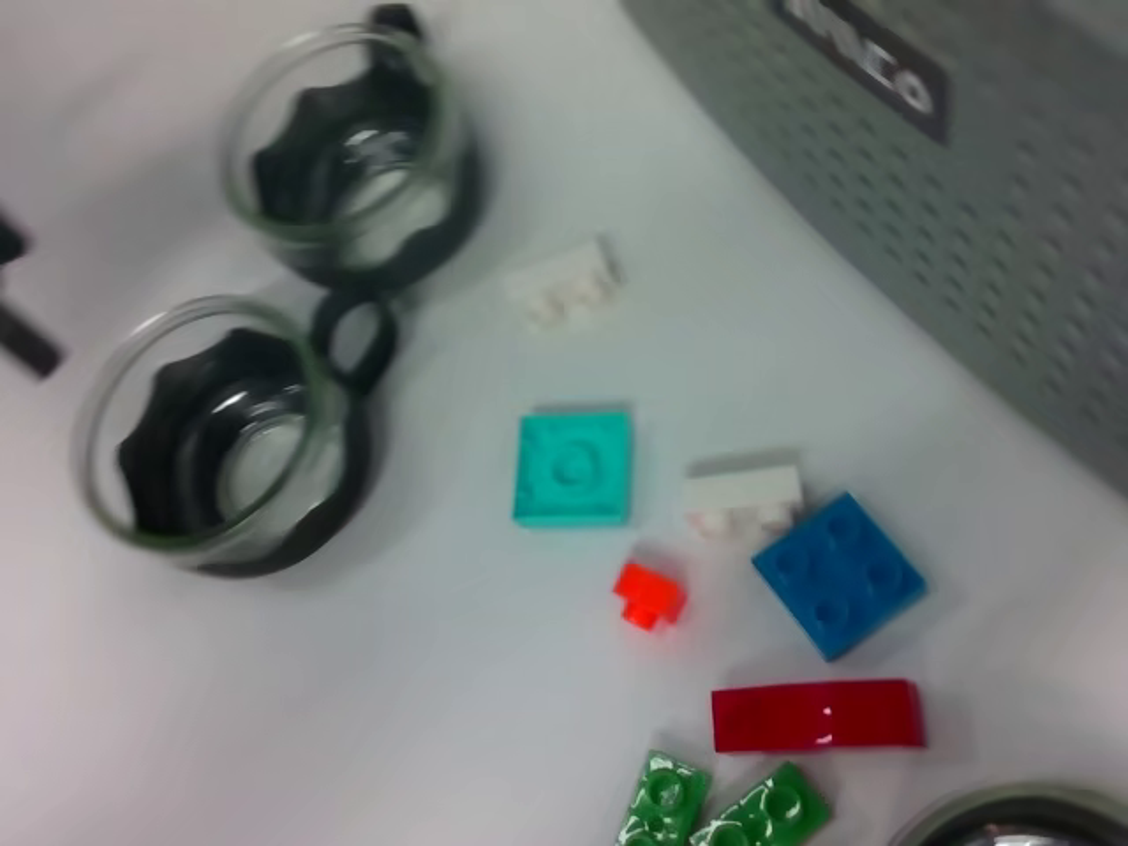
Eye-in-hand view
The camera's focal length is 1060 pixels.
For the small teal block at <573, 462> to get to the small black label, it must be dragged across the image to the right.
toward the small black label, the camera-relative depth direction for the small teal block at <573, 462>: closer
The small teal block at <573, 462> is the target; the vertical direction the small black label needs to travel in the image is down.
